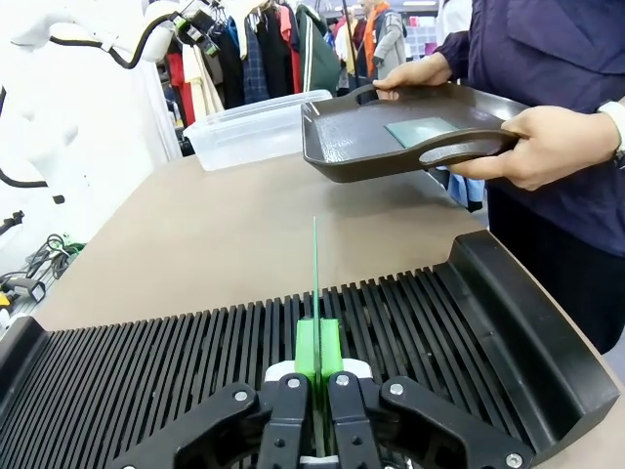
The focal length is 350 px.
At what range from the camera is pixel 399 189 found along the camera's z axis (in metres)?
0.47

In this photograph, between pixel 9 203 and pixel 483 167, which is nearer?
pixel 483 167

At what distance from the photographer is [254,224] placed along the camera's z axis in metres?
0.46

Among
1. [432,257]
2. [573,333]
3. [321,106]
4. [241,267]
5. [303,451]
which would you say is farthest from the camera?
[321,106]

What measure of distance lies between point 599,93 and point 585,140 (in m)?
0.10

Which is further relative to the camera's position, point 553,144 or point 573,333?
point 553,144

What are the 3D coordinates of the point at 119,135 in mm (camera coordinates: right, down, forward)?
(-1085, -600, 1705)

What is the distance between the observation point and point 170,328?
0.27m

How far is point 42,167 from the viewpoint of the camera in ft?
2.33

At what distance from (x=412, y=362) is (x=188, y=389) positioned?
14.8 cm

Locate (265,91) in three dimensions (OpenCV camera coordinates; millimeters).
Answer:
(-254, -799, 1736)

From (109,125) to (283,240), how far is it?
5.914 feet

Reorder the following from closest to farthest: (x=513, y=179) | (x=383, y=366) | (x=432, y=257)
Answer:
1. (x=383, y=366)
2. (x=513, y=179)
3. (x=432, y=257)

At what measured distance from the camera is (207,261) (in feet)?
1.28

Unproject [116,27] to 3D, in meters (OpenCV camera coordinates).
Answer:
(-0.526, -0.575, 0.712)

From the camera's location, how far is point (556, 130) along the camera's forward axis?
23.5 centimetres

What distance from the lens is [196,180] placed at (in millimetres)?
710

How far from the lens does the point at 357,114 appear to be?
53.3 cm

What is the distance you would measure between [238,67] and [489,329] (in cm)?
189.4

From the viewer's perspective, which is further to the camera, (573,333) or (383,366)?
(383,366)

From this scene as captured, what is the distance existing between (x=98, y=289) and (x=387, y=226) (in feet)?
1.19

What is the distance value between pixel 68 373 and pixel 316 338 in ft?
0.81

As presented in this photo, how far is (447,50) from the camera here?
1.642 ft
